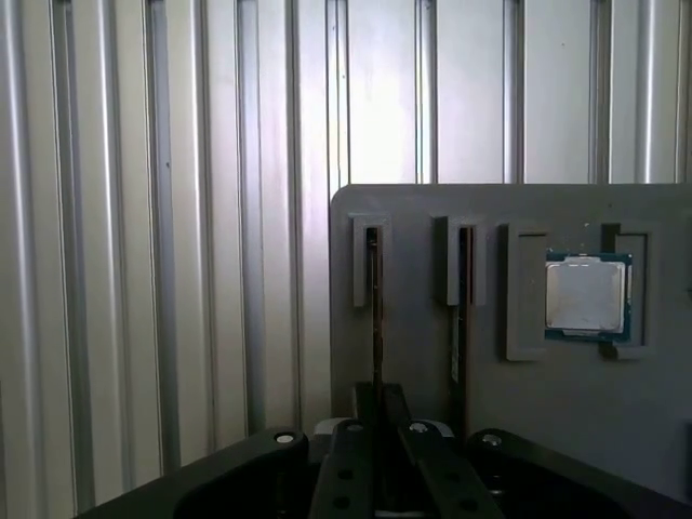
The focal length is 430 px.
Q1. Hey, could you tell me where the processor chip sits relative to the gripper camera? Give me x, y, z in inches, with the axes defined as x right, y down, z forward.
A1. (4.0, 0.4, 7.0)

